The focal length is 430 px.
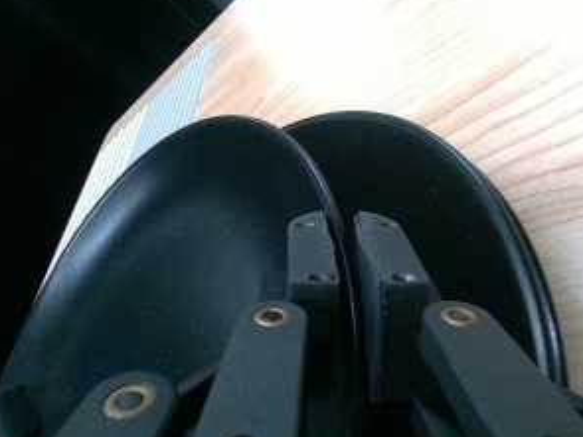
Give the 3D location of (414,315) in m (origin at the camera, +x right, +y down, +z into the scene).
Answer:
(0.021, 0.017, 0.073)

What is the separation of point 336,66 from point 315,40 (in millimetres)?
50

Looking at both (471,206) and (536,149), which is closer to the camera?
(471,206)

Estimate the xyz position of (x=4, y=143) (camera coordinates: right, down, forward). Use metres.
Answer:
(-0.653, -0.171, 0.998)

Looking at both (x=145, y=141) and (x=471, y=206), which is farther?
(x=145, y=141)

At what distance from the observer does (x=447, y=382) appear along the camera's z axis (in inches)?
2.25

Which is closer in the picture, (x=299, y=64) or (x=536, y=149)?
(x=536, y=149)

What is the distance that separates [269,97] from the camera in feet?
1.02

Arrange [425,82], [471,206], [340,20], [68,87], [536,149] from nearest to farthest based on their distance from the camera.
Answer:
[471,206] < [536,149] < [425,82] < [340,20] < [68,87]

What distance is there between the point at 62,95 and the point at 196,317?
3.587 feet

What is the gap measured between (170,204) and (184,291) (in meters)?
0.04

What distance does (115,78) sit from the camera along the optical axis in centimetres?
114.2

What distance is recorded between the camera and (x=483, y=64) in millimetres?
175

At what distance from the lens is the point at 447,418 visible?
0.207 ft

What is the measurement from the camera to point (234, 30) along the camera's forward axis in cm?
45.3

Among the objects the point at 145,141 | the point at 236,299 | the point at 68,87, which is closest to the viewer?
the point at 236,299

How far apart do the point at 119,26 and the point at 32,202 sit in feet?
1.62

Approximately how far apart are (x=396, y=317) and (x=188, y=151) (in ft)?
0.49

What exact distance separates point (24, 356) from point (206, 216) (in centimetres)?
12.3

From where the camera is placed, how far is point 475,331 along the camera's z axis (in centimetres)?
6.3

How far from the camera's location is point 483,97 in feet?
0.55

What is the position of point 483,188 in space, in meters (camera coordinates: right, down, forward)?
(0.049, -0.008, 0.108)

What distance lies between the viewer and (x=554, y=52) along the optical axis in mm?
152
